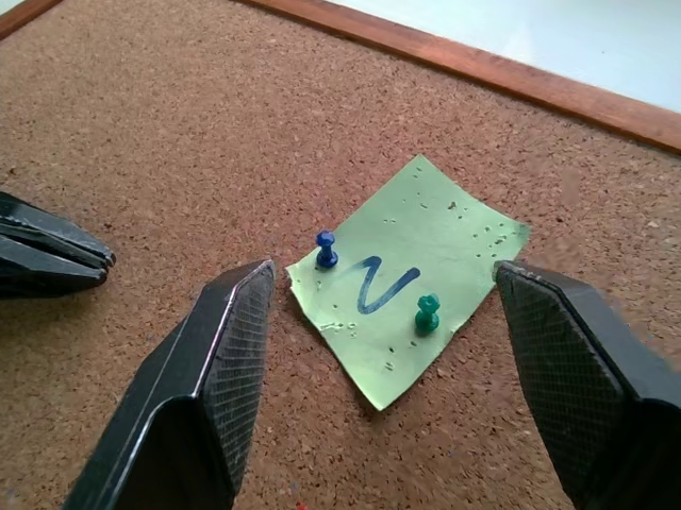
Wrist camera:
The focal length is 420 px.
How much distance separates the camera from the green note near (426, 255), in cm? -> 14.0 centimeters
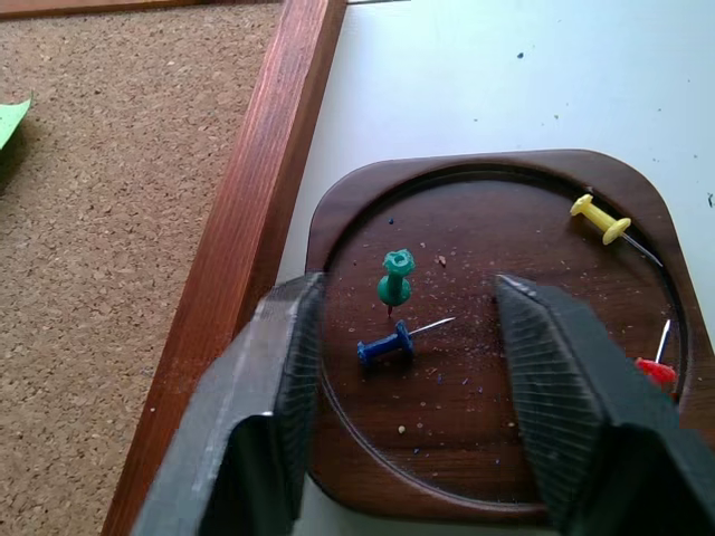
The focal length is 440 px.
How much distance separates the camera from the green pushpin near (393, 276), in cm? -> 9.7 centimeters
